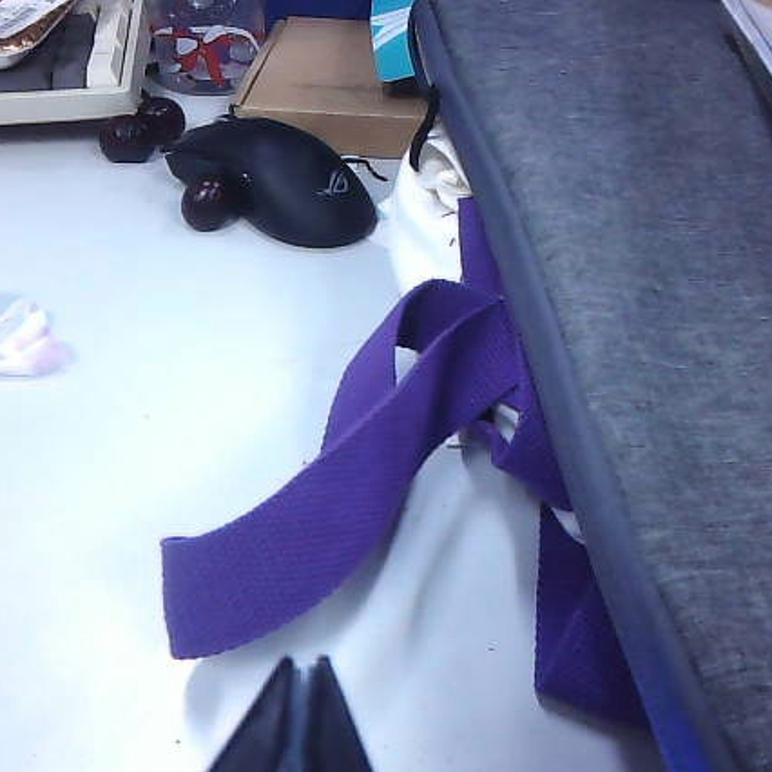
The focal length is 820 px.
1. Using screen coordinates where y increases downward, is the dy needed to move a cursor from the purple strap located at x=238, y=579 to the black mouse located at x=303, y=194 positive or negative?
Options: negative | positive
negative
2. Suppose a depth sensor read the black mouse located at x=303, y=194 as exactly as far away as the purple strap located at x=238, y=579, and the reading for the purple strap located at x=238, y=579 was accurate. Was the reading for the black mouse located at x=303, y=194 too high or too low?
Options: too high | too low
too low
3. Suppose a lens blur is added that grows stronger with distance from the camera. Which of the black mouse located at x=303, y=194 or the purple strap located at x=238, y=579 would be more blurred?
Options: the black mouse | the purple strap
the black mouse
